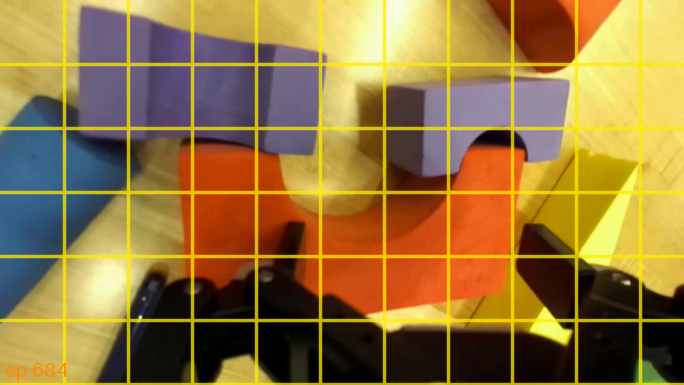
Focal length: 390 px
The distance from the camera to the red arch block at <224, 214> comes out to 0.144 meters.
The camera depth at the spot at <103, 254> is 0.169 meters.
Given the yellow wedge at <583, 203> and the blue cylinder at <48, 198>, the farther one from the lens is the yellow wedge.
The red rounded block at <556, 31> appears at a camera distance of 0.178 meters.
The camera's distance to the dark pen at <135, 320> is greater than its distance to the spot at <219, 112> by 0.035 meters.
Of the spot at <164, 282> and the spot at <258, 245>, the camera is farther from the spot at <164, 282>.
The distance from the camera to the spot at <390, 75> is 0.188 meters.
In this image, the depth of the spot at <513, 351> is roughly 0.088 meters.
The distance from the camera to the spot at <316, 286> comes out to 0.163 meters.
